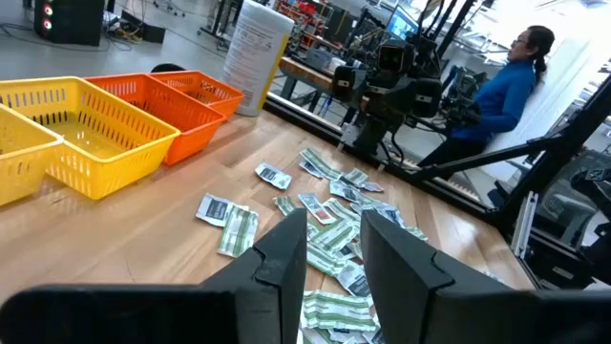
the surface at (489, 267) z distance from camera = 535 mm.
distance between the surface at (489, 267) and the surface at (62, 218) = 607 mm.
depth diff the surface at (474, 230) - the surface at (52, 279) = 435 mm.
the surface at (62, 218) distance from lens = 267 mm.
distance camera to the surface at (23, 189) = 257 mm.
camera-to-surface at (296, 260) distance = 77 mm.
